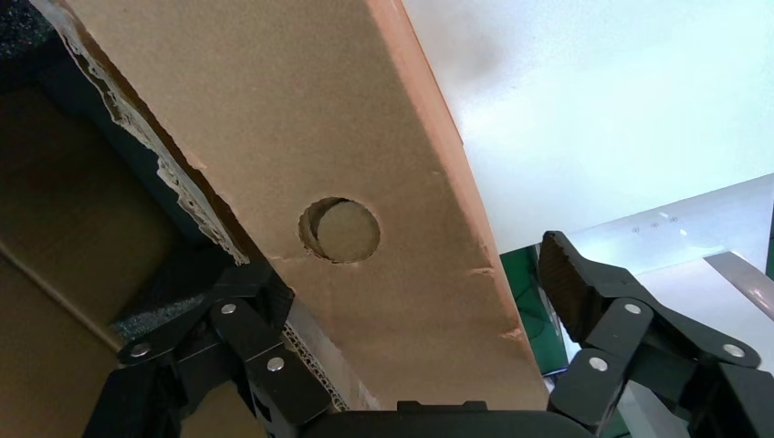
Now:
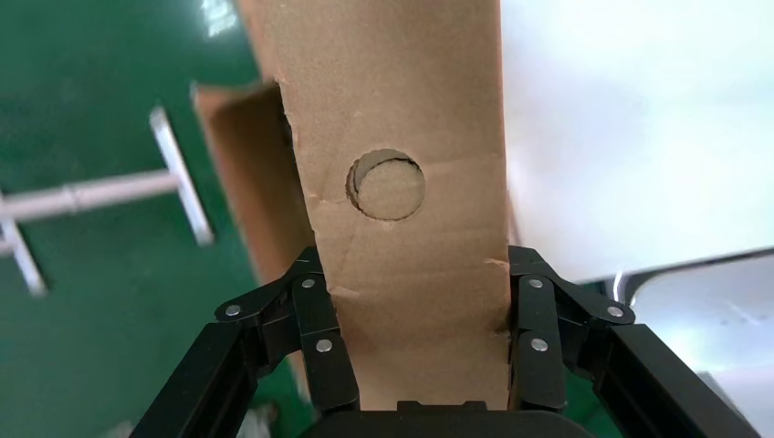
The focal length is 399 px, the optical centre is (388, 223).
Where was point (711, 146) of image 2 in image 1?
[670, 57]
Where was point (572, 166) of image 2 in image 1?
[465, 103]
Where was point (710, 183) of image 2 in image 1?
[661, 115]
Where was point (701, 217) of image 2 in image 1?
[644, 164]
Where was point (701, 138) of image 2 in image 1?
[658, 44]
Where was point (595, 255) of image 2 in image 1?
[504, 226]
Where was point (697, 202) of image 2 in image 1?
[641, 143]
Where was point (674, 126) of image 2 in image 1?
[619, 25]
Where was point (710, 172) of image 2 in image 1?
[663, 99]
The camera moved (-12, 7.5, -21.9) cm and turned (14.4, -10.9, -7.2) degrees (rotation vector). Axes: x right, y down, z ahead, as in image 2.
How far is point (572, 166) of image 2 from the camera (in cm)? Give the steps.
Same point in image 1: (465, 103)
Lens distortion: small
Without the rotation = (465, 103) rotated by (-14.4, 10.9, 7.2) degrees = (552, 218)
Shift in y = 218 − 166 = 52 px
Pixels from centre = 218 − 223 = -5 px
Depth = (focal length × move down − pixels from centre × move ahead) / shift = (399 × 7.5 − (-5) × (-21.9)) / 52 = (2992.5 − 109.5) / 52 = 2883 / 52 = 55.4 cm
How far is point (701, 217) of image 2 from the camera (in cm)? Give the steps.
Same point in image 1: (644, 164)
Lens distortion: small
Without the rotation = (644, 164) rotated by (-14.4, 10.9, 7.2) degrees = (769, 307)
Shift in y = 307 − 217 = 90 px
Pixels from centre = 307 − 223 = 84 px
Depth = (focal length × move down − pixels from centre × move ahead) / shift = (399 × 7.5 − 84 × (-21.9)) / 90 = (2992.5 − (-1839.6)) / 90 = 4832.1 / 90 = 53.7 cm
